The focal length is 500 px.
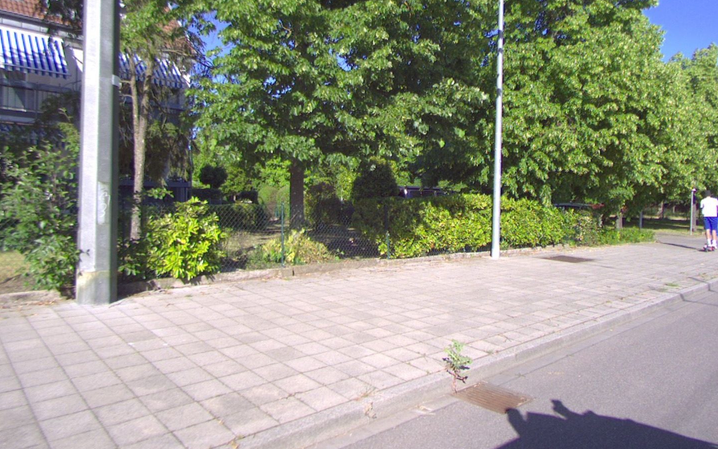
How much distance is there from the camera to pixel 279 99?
804 cm

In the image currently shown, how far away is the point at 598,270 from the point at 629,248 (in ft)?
19.3

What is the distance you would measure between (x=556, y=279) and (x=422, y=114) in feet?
11.8

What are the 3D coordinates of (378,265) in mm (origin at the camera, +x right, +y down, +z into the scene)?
(370, 746, 9436)

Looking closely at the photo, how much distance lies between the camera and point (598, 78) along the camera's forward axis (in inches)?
498

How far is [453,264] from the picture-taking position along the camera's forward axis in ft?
33.2

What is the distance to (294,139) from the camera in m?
7.07

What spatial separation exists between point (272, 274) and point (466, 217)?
537 centimetres

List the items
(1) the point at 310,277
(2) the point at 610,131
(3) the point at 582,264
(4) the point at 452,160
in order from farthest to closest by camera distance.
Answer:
1. (4) the point at 452,160
2. (2) the point at 610,131
3. (3) the point at 582,264
4. (1) the point at 310,277

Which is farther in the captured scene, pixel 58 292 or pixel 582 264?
pixel 582 264

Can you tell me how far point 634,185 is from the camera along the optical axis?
60.9ft

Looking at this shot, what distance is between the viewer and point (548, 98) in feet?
43.5

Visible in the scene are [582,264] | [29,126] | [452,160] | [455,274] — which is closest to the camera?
[455,274]

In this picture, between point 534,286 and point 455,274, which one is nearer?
point 534,286

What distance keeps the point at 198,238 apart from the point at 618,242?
49.7 feet

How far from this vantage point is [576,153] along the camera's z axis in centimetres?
1256

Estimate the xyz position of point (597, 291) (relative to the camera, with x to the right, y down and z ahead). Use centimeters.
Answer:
(371, 100, 797)

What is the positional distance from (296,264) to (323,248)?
10.9 feet

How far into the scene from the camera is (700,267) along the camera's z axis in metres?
11.4

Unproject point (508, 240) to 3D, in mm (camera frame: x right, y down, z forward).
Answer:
(3838, 383, 12983)

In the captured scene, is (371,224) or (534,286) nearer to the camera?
(534,286)

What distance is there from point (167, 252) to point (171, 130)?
5222 mm

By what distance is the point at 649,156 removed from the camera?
1571 cm
